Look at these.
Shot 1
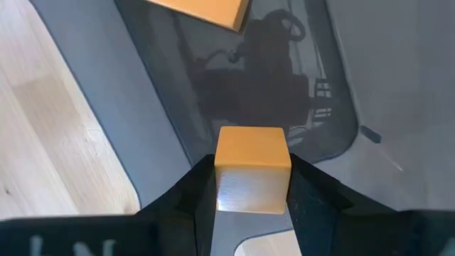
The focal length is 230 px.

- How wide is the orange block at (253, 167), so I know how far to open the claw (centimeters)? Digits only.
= 2.9
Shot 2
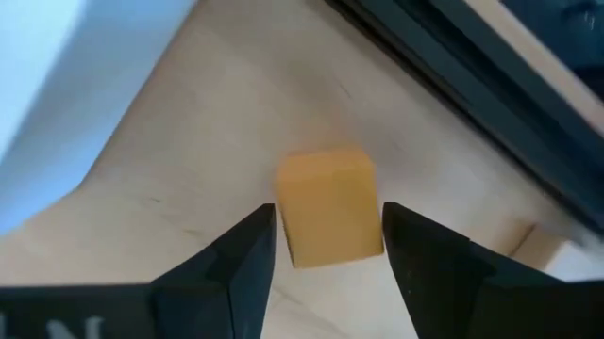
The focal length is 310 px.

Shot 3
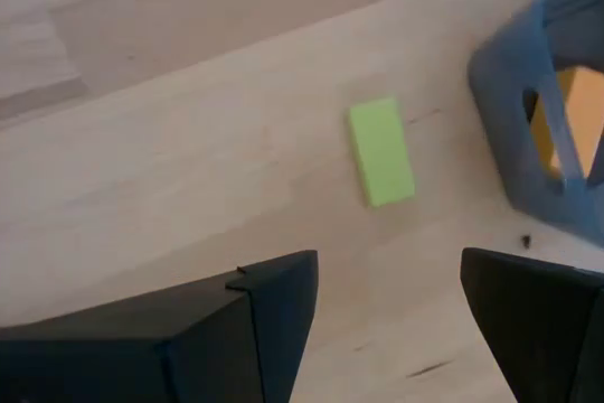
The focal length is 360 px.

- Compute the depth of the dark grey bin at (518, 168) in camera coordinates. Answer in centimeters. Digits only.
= 22.1
